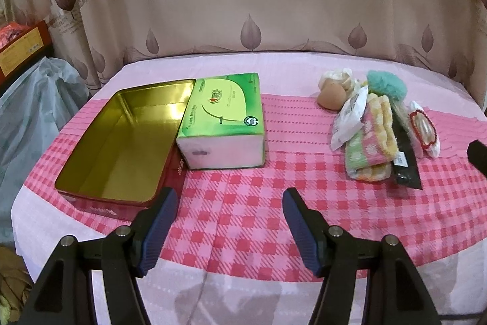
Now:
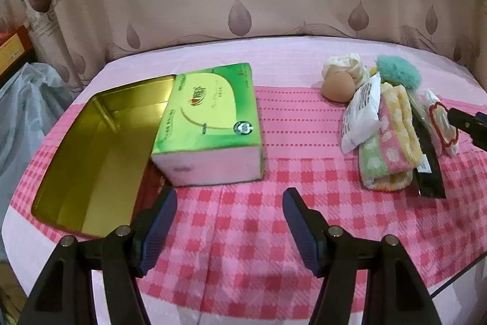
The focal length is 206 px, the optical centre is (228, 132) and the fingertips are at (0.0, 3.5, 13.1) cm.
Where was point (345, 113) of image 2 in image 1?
[336, 118]
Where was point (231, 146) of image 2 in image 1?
[241, 134]
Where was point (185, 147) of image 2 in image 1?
[205, 133]
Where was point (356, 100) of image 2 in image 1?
[345, 107]
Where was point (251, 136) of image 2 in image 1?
[257, 127]
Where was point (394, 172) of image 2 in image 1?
[373, 163]
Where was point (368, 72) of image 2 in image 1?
[359, 85]
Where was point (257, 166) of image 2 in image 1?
[260, 155]
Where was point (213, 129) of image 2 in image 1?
[228, 121]
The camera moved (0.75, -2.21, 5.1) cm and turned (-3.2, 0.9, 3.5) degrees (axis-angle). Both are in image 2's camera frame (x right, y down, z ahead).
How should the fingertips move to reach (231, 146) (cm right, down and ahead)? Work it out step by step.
In image 1: (241, 134)
Lens distortion: small
Without the rotation = (241, 134) rotated by (3.2, -0.9, -3.5) degrees = (238, 122)
Shift in y = 122 - 146 = -24 px
Pixels from centre = 122 - 132 = -10 px
Depth = (focal length * move down - pixels from centre * move ahead) / shift = (206 * (-2.21) - (-10) * 5.1) / (-24) = (-455.26 - (-51)) / (-24) = -404.26 / (-24) = 16.8 cm
Right of the camera = (x - centre x) * depth / focal length = (231 - 228) * 16.8 / 206 = 0.2 cm
Down from the camera = (y - centre y) * depth / focal length = (146 - 132) * 16.8 / 206 = 1.1 cm
Offset = (right, down, depth) - fingertips = (0.2, 1.1, 16.8) - (0.0, 3.5, 13.1) = (0.2, -2.4, 3.7) cm
Would closing now pinch that exact spot? no
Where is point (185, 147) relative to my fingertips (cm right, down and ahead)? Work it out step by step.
In image 1: (205, 133)
Lens distortion: small
Without the rotation = (205, 133) rotated by (3.2, -0.9, -3.5) degrees = (201, 123)
Shift in y = 123 - 147 = -24 px
Pixels from centre = 123 - 132 = -9 px
Depth = (focal length * move down - pixels from centre * move ahead) / shift = (206 * (-2.21) - (-9) * 5.1) / (-24) = (-455.26 - (-45.9)) / (-24) = -409.36 / (-24) = 17.1 cm
Right of the camera = (x - centre x) * depth / focal length = (185 - 228) * 17.1 / 206 = -3.6 cm
Down from the camera = (y - centre y) * depth / focal length = (147 - 132) * 17.1 / 206 = 1.2 cm
Offset = (right, down, depth) - fingertips = (-3.6, 1.2, 17.1) - (0.0, 3.5, 13.1) = (-3.6, -2.3, 4.0) cm
Would closing now pinch that exact spot? no
